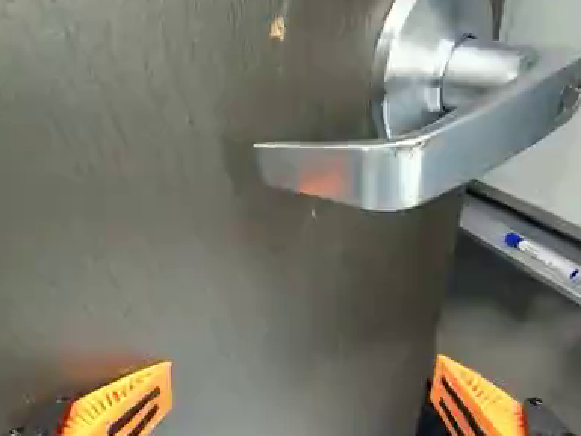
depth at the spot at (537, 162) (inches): 23
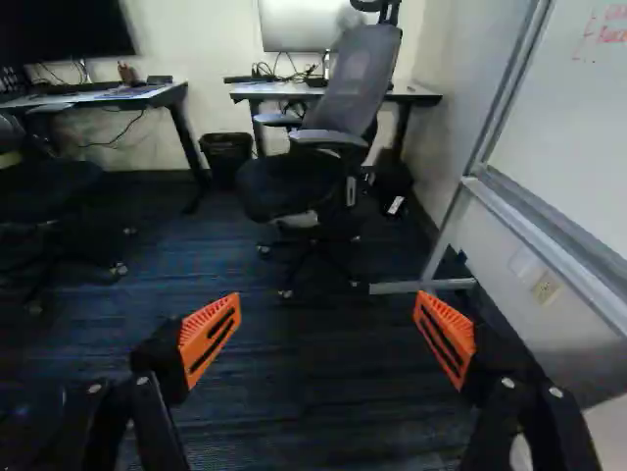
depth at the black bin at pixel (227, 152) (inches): 71
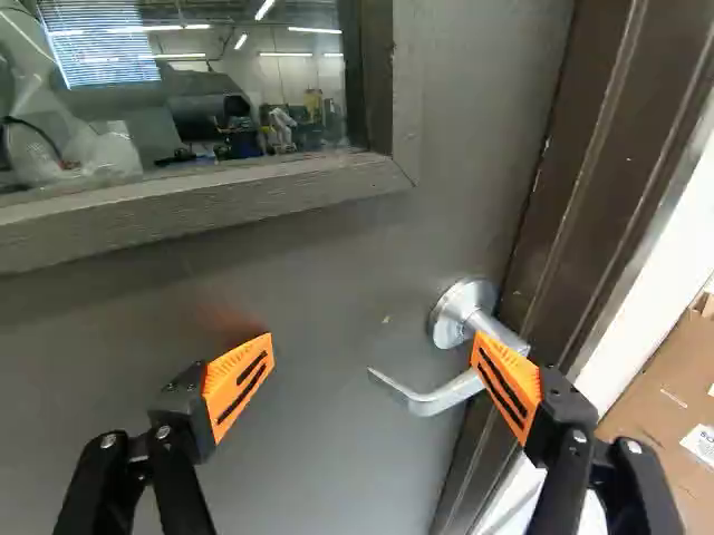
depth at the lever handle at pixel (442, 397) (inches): 8
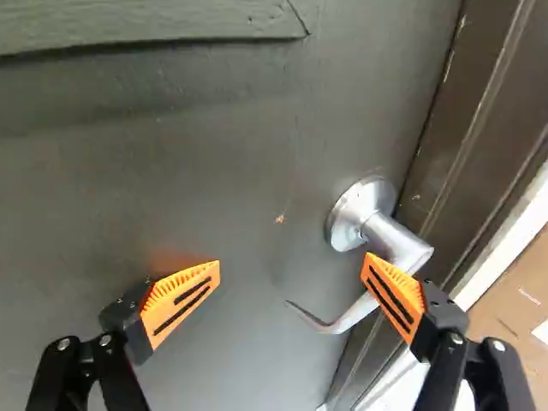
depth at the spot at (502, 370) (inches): 3
